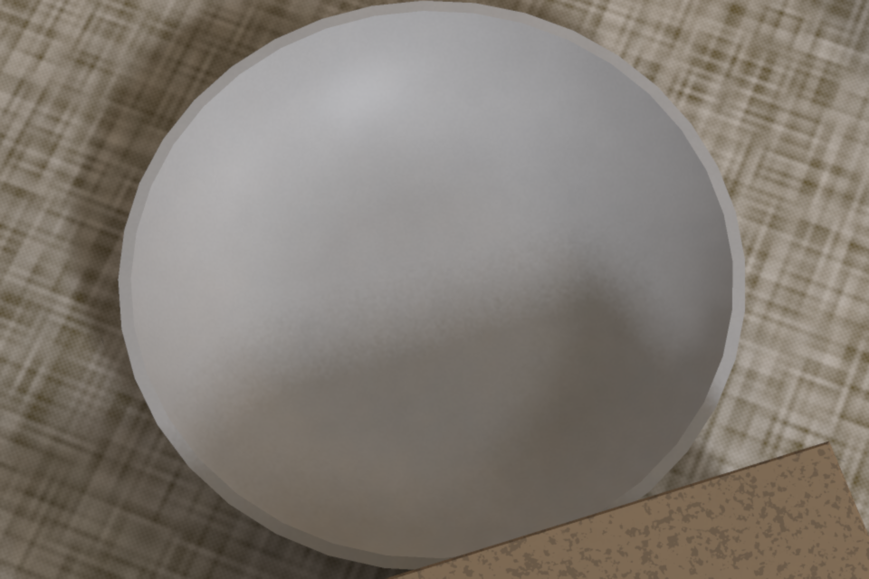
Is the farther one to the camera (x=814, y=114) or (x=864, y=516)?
(x=814, y=114)

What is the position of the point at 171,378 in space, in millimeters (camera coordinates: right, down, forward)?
(-63, 21, 552)

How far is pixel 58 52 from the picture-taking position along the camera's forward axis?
24.16 inches

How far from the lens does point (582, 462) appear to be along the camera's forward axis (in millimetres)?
553

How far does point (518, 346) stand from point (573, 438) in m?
0.029

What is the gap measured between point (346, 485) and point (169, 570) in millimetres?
47

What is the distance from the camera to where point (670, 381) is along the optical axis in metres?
0.556

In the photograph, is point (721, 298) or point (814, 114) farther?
point (814, 114)

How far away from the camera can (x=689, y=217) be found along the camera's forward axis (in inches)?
22.44

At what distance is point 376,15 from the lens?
0.584m

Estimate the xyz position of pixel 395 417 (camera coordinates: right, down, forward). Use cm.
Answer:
(-1.0, 3.1, 56.6)

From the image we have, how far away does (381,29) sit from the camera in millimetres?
586

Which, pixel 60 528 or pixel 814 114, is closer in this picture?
pixel 60 528

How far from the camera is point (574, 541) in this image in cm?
46.4

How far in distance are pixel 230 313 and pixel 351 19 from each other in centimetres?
8.0

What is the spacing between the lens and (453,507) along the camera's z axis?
1.804 feet

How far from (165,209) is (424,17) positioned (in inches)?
3.23

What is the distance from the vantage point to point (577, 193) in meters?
0.588

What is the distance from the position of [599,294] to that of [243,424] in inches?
3.74

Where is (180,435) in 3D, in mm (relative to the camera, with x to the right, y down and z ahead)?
(-59, 34, 538)

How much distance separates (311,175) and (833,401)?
14.3cm
